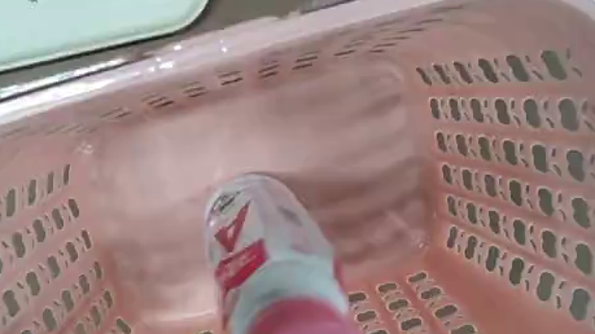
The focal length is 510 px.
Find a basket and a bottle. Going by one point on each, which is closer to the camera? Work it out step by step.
Basket: at (458, 115), depth: about 29.4 cm
Bottle: at (283, 299), depth: about 16.6 cm
Compare the depths: 16.6 < 29.4
Closer: bottle
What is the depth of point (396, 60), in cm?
32.2
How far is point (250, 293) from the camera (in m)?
0.173
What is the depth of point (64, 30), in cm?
31.7
